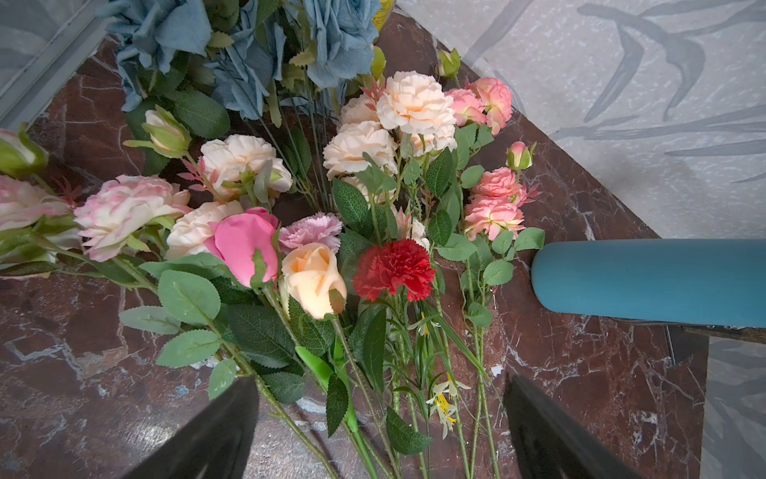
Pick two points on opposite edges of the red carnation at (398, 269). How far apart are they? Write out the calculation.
Actual size ≈ 6.8 cm
Endpoints: (357, 269), (435, 270)
Size in pixels = √((435 - 357)² + (270 - 269)²) = 78 px
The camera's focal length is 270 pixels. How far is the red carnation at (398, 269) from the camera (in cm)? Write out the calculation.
Depth = focal length · actual size / size in pixels = 270 · 6.8 / 78 = 23.5 cm
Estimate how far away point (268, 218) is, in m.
0.220
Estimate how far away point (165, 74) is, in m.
0.211
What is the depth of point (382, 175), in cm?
25.5
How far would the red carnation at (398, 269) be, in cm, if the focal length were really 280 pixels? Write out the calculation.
Depth = focal length · actual size / size in pixels = 280 · 6.8 / 78 = 24.4 cm
